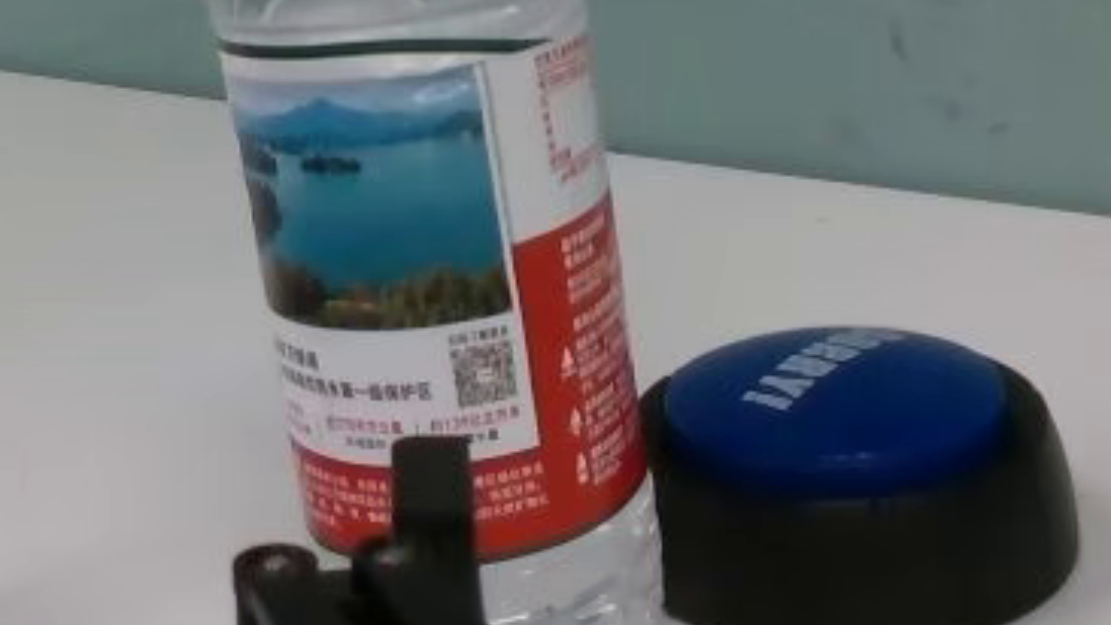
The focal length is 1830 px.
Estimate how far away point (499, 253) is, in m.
0.294
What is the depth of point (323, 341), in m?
0.303
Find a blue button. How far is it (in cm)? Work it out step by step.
Location: (812, 411)
Opposite edges: (666, 414), (1003, 414)
Apparent size = 1003 − 666 = 337 px
Real size ≈ 6.2 cm
Distance from the camera = focal length × real size ÷ apparent size = 1830 × 6.2 ÷ 337 = 33.7 cm
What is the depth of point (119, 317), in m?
0.571
